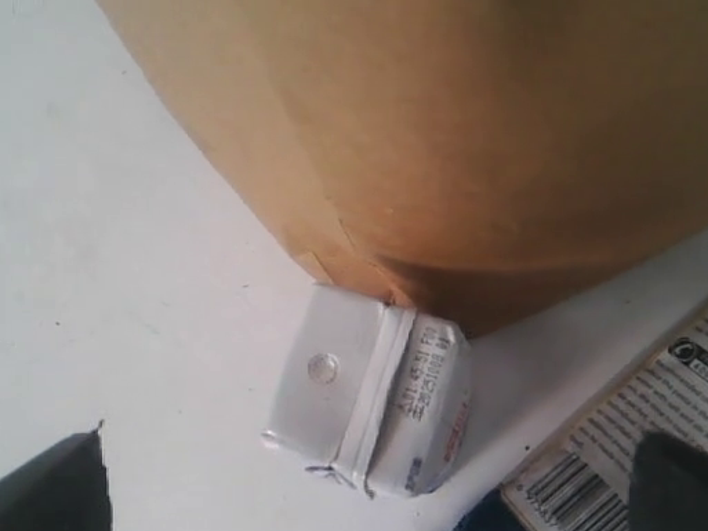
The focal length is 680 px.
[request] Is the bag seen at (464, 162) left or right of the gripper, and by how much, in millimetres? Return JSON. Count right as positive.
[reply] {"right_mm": 16}
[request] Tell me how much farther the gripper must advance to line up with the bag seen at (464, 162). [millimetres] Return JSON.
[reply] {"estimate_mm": 19}
